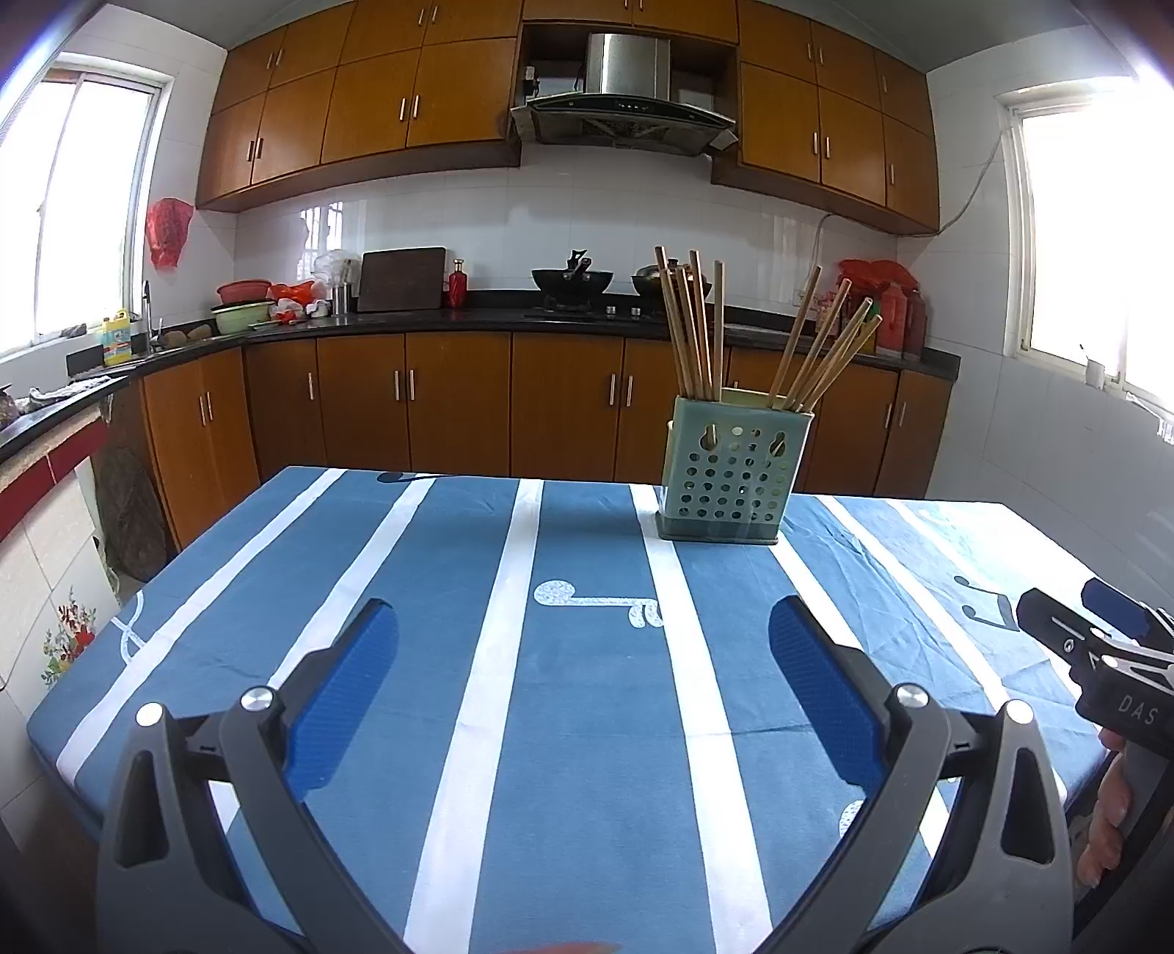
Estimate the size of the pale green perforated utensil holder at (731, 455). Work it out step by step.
Physical size ≈ 15.5 cm
Opposite edges: (723, 542), (746, 390)
Size in the image = sqrt((746 - 723)^2 + (542 - 390)^2) = 154 px
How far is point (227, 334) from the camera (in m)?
1.558
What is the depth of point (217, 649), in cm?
22.8
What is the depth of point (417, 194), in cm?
170.0
